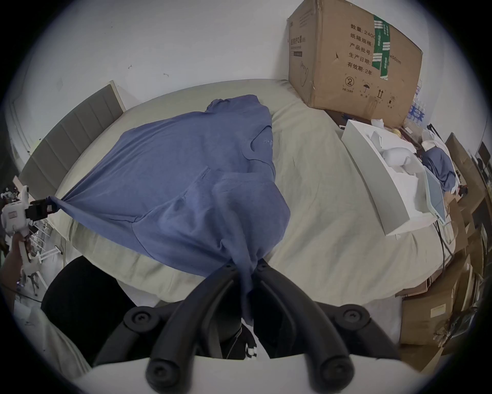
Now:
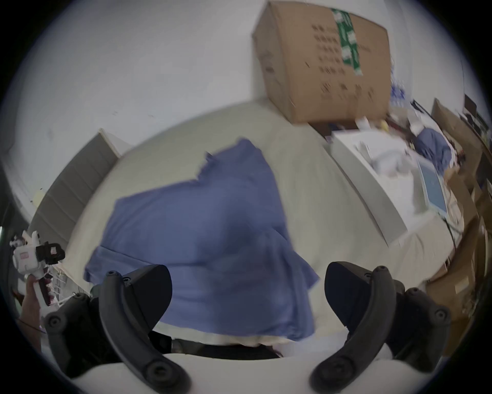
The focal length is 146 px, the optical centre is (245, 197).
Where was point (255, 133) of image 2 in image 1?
[270, 104]
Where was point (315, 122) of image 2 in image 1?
[331, 110]
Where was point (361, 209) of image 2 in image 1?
[363, 193]
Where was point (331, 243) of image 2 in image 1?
[331, 215]
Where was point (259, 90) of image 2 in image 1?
[281, 72]
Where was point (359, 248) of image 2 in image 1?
[358, 229]
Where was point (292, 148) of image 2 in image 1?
[304, 123]
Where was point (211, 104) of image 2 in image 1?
[230, 74]
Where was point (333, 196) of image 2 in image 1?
[337, 173]
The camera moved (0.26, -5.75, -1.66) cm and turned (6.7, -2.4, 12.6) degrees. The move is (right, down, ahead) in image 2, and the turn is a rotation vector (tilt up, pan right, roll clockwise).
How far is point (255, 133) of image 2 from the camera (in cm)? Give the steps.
In image 1: (270, 104)
Lens distortion: too large to triangulate
Depth by eye ≈ 51.0 cm
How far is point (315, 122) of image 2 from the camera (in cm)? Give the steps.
In image 1: (331, 110)
Lens distortion: too large to triangulate
Depth by eye ≈ 48.8 cm
